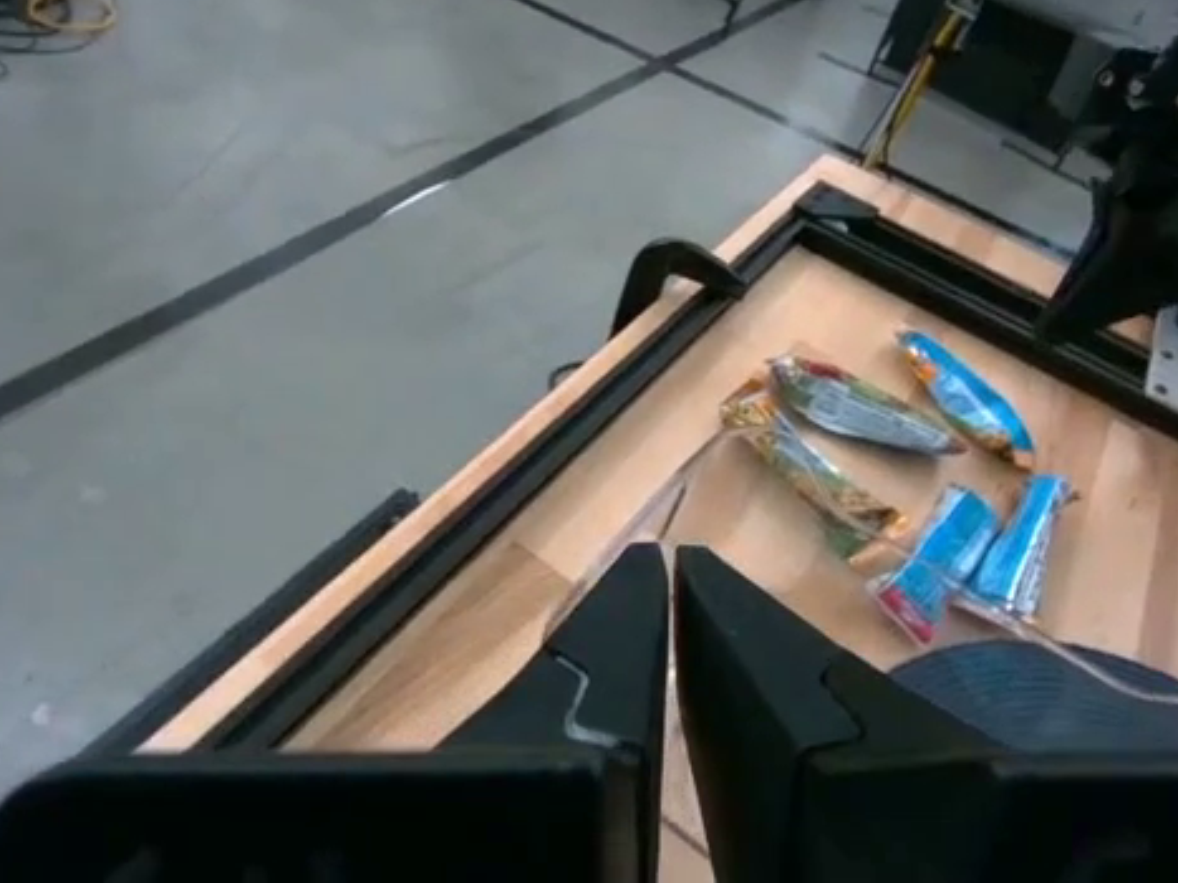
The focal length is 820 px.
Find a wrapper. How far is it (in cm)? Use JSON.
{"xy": [977, 412], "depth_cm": 54.1}
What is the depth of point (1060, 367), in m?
0.614
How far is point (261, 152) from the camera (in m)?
2.129
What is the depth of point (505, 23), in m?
2.974
